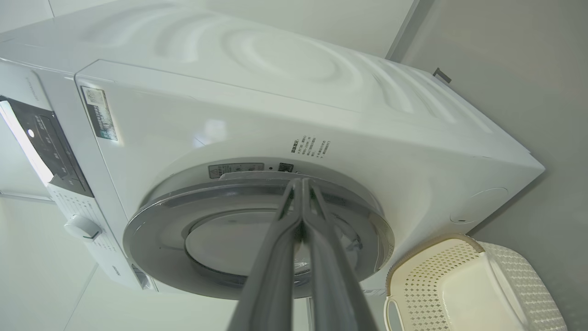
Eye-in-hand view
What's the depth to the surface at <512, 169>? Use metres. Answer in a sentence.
The distance from the camera to the surface at <512, 169> is 0.291 metres.

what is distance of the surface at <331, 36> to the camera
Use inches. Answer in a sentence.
Relative to the camera, the surface at <331, 36> sits at a depth of 27.9 inches.

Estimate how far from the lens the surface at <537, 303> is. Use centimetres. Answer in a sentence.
The camera is separated from the surface at <537, 303> by 27.6 centimetres.

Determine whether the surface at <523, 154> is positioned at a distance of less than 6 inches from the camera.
nope

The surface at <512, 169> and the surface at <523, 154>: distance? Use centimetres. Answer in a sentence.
A straight line from the surface at <512, 169> to the surface at <523, 154> would be 5.2 centimetres long.

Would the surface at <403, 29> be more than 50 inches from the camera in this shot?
nope

